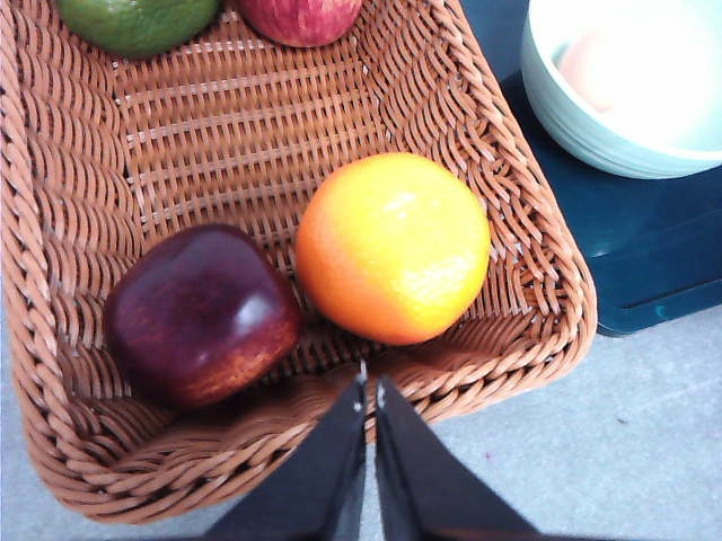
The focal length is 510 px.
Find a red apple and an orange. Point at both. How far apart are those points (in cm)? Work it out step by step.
Red apple: pixel (199, 320), depth: about 16.3 cm
Orange: pixel (392, 242), depth: about 18.0 cm
Gap in the image plane: about 6.7 cm
Depth gap = 18.0 - 16.3 = 1.7 cm
Distance = sqrt(gap in the image plane^2 + depth gap^2) = sqrt(6.7^2 + 1.7^2) = 6.9 cm
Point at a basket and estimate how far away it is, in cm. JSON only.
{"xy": [223, 129], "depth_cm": 25.5}
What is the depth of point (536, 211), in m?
0.205
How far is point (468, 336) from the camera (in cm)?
22.0
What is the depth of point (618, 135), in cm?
23.0
